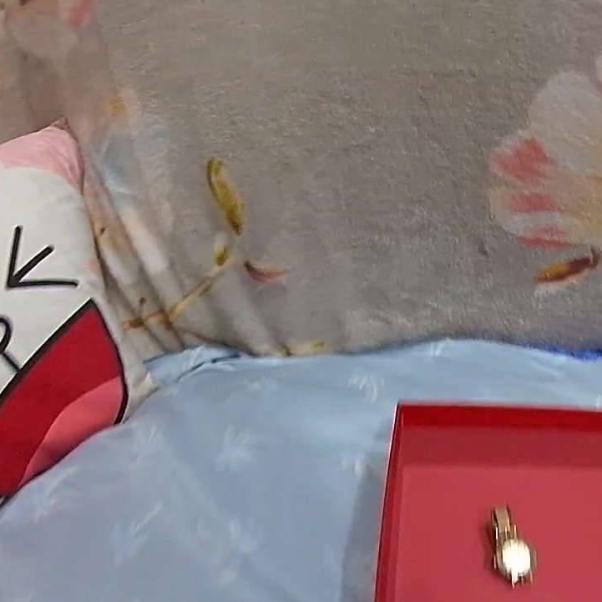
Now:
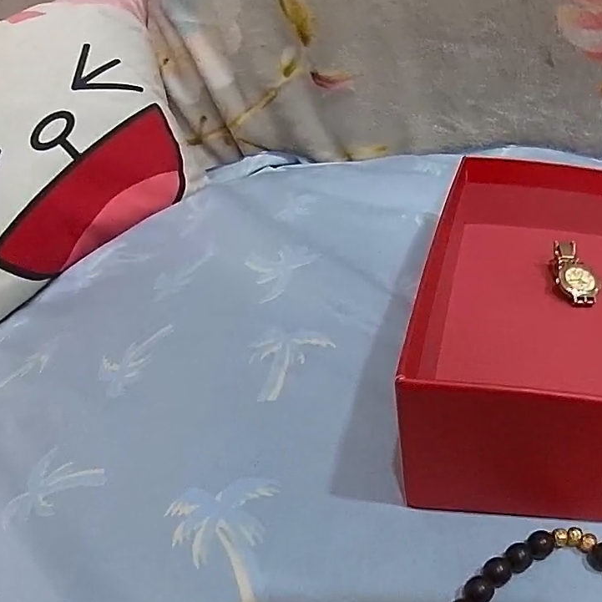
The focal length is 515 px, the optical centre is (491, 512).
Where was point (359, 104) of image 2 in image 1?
[294, 299]
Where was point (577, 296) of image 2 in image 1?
[515, 577]
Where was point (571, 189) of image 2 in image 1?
[506, 427]
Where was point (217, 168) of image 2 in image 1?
[159, 358]
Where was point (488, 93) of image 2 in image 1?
[421, 287]
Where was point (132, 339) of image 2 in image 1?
out of view
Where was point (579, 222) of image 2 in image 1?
[515, 459]
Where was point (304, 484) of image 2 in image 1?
out of view
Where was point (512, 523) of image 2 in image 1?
out of view
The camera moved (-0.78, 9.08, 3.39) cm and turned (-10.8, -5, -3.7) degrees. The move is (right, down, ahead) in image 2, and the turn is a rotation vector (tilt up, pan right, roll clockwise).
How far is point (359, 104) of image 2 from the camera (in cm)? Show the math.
Match in image 1: (294, 299)
Lens distortion: too large to triangulate
Depth ≈ 33.9 cm
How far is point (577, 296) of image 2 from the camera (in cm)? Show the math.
Match in image 1: (515, 577)
Lens distortion: too large to triangulate
Depth ≈ 23.7 cm
